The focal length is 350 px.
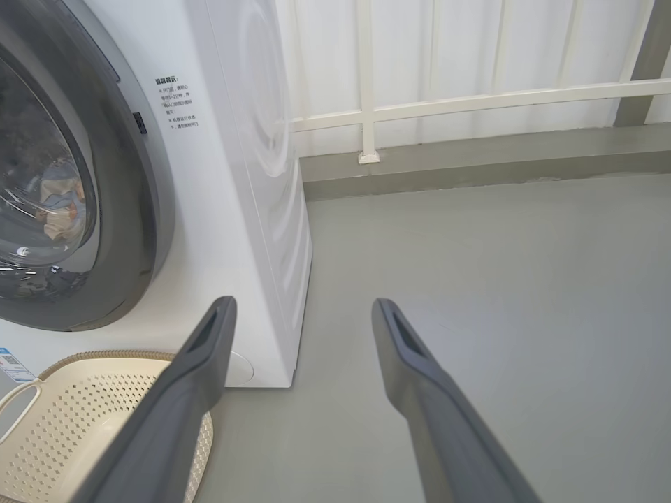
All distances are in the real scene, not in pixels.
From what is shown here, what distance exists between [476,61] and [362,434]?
1052 mm

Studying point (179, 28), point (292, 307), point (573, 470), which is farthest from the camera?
point (292, 307)

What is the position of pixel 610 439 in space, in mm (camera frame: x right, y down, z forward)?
(346, 238, 459)

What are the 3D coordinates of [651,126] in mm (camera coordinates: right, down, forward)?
(1014, -403, 1179)

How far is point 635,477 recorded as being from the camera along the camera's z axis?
1.372 feet

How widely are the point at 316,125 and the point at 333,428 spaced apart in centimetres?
86.2

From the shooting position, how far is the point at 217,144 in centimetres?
31.9

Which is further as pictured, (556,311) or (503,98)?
(503,98)

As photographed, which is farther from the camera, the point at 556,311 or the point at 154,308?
the point at 556,311

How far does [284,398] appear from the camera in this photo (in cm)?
54.1

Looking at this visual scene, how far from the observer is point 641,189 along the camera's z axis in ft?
3.199

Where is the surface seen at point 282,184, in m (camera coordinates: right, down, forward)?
(-0.087, -0.108, 0.548)

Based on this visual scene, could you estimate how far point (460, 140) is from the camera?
123.4 centimetres

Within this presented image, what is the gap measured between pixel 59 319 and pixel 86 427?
23.2 cm

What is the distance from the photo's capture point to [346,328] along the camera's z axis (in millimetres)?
659

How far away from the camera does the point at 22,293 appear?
0.389 m

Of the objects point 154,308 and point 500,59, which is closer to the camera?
point 154,308

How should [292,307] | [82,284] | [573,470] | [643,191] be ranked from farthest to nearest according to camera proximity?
[643,191] > [292,307] > [573,470] > [82,284]

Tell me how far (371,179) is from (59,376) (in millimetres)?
904

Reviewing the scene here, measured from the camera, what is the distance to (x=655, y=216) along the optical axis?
86.1 centimetres

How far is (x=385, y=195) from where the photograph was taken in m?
1.114

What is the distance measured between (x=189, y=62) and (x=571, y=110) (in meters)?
1.311

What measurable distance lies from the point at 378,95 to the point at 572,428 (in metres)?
0.945
